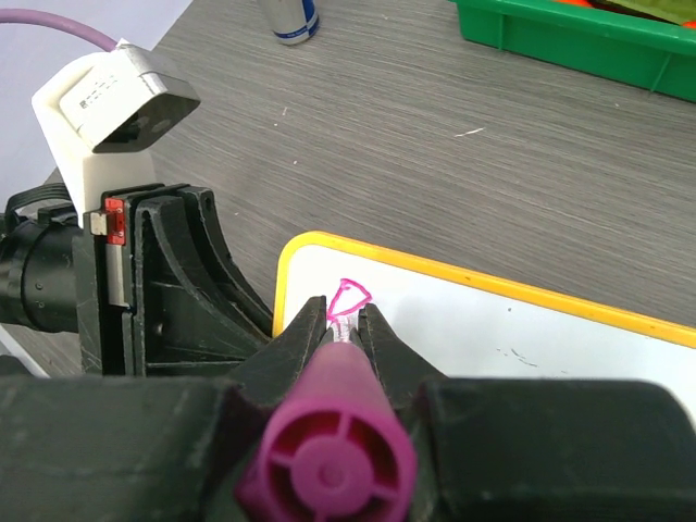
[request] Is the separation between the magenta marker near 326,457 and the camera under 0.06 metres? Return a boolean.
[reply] true
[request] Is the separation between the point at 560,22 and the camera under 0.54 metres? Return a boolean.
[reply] true
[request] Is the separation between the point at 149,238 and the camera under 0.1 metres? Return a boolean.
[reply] false
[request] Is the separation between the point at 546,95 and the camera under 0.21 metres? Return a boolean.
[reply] false
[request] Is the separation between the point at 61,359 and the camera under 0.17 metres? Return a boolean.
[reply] false
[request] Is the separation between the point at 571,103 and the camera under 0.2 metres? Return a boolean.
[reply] false
